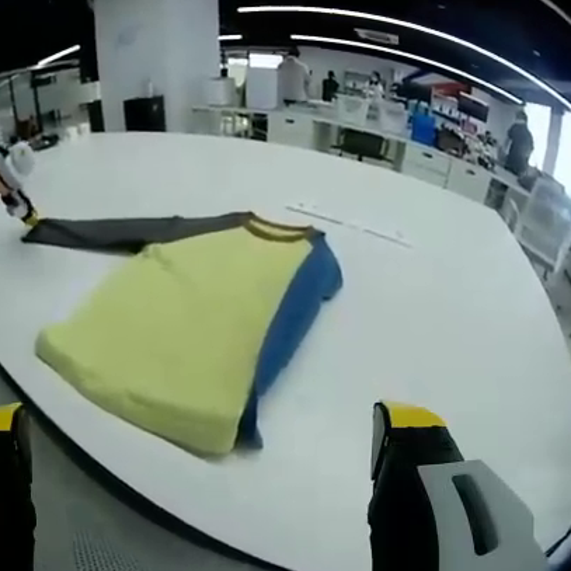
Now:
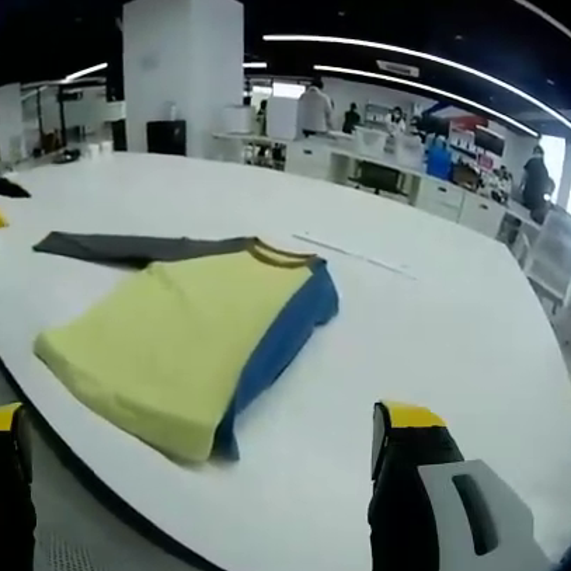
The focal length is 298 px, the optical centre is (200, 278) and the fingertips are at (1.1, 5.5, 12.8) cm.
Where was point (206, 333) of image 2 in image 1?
[213, 316]
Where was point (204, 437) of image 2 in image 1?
[226, 429]
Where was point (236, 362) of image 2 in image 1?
[248, 345]
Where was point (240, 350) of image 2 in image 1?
[251, 331]
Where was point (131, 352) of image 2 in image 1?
[137, 344]
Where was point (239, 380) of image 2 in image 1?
[257, 365]
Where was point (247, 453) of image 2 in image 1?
[270, 440]
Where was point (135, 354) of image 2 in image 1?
[141, 345]
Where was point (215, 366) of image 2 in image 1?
[227, 351]
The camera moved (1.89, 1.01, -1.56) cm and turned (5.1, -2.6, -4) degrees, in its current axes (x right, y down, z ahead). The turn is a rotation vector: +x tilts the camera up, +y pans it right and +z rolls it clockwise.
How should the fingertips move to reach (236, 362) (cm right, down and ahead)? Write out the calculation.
Match in image 1: (248, 345)
Lens distortion: small
With the camera's turn undone = (248, 345) rotated by (-5.1, 2.6, 4) degrees = (257, 378)
Parallax in x = 257 - 236 = 21 px
Pixels from centre = 257 - 200 = 57 px
Depth = (focal length * move right - pixels from centre * move ahead) / parallax = (298 * 1.89 - 57 * (-1.56)) / 21 = (563.22 - (-88.92)) / 21 = 652.14 / 21 = 31.1 cm
Right of the camera ≈ 3.9 cm
Down from the camera ≈ 9.1 cm
Offset = (right, down, depth) - fingertips = (3.9, 9.1, 31.1) - (1.1, 5.5, 12.8) = (2.8, 3.6, 18.3) cm
If I closed now, would that point be between the fingertips? no
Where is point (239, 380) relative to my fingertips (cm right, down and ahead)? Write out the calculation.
Match in image 1: (257, 365)
Lens distortion: small
With the camera's turn undone = (257, 365) rotated by (-5.1, 2.6, 4) degrees = (266, 400)
Parallax in x = 266 - 239 = 27 px
Pixels from centre = 266 - 200 = 66 px
Depth = (focal length * move right - pixels from centre * move ahead) / parallax = (298 * 1.89 - 66 * (-1.56)) / 27 = (563.22 - (-102.96)) / 27 = 666.18 / 27 = 24.7 cm
Right of the camera ≈ 3.4 cm
Down from the camera ≈ 8.9 cm
Offset = (right, down, depth) - fingertips = (3.4, 8.9, 24.7) - (1.1, 5.5, 12.8) = (2.3, 3.4, 11.9) cm
If I closed now, would that point be between the fingertips? no
